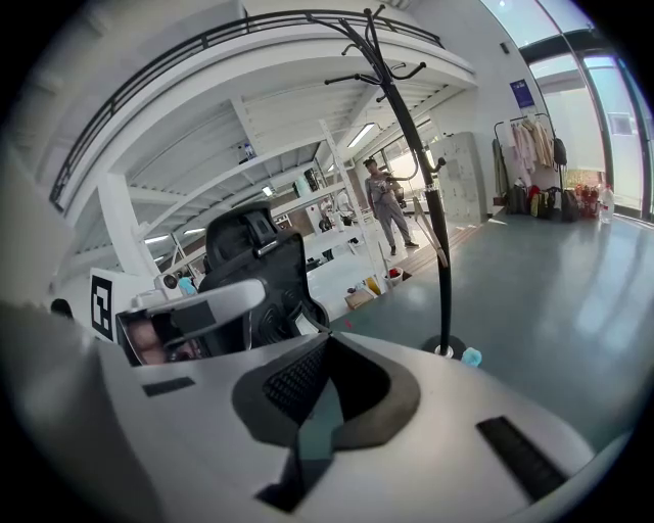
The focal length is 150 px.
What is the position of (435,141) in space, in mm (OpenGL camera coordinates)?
(2255, 2477, -2369)

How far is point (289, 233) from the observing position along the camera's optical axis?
644mm

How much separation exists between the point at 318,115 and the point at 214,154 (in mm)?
1958

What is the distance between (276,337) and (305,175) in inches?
46.38

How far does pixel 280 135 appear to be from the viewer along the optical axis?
7.861 feet

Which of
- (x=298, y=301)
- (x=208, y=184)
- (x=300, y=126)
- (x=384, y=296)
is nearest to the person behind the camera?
(x=298, y=301)

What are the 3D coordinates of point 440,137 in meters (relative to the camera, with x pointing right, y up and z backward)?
(2.442, 2.649, -2.368)

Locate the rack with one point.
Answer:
(428, 205)

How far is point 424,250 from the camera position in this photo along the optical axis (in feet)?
7.325

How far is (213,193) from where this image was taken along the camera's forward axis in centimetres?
114.6

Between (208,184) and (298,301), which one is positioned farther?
(208,184)

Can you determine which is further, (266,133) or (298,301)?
(266,133)

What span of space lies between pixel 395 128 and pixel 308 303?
5181 mm

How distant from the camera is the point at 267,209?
1.902 feet

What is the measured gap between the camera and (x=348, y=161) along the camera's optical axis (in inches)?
199.37

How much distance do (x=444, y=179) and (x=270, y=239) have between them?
152.15 inches

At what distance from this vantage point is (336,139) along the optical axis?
328.5 cm

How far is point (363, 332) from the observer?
1225mm
